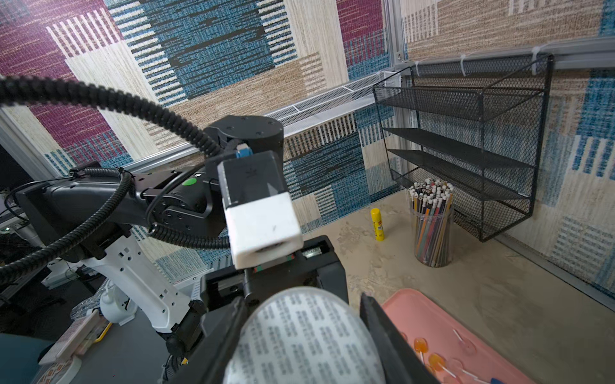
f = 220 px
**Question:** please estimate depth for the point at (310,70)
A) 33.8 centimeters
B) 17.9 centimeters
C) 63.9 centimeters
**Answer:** C)

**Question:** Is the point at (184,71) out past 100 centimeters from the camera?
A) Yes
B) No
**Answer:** B)

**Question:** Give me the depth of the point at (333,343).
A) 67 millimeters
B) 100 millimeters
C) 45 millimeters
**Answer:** A)

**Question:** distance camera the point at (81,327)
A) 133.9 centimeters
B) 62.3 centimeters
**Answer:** B)

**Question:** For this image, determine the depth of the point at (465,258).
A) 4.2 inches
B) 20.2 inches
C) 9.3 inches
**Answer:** B)

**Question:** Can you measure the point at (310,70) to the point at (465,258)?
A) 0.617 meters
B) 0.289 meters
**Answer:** A)

